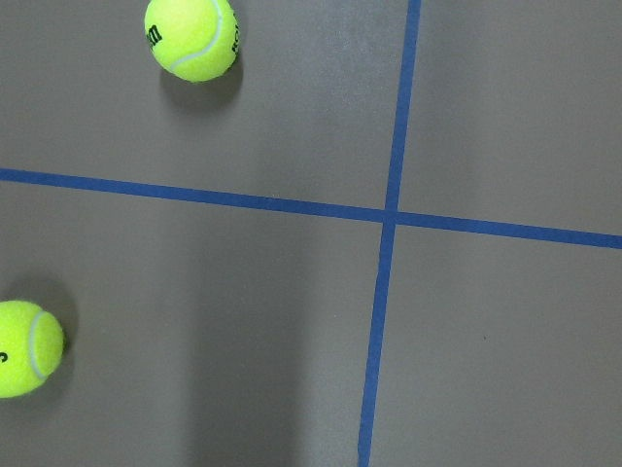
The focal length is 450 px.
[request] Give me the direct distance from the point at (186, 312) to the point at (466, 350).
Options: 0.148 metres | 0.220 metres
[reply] 0.220 metres
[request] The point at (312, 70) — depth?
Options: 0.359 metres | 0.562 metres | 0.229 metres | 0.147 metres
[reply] 0.359 metres
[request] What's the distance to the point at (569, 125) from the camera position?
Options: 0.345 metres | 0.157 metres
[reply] 0.345 metres
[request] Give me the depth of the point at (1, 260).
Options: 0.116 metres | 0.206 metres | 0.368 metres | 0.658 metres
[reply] 0.368 metres
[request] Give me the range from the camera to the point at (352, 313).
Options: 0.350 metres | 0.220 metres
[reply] 0.350 metres
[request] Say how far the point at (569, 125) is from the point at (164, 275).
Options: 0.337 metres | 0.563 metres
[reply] 0.337 metres
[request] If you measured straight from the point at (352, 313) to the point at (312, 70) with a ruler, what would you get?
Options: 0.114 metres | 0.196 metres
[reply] 0.196 metres
